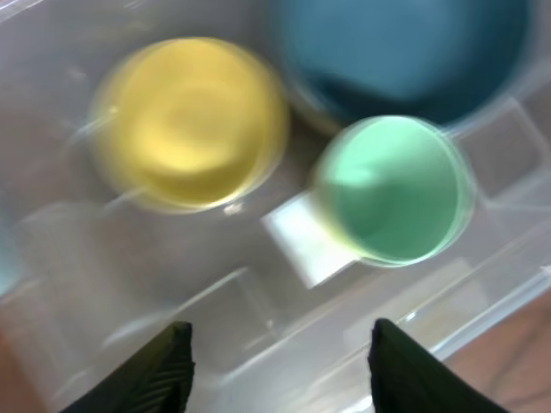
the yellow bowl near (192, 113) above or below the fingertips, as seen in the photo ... Above.
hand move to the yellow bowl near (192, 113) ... 6.3 cm left, 0.9 cm up, 22.8 cm forward.
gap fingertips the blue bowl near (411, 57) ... 26.9 cm.
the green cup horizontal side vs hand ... Right.
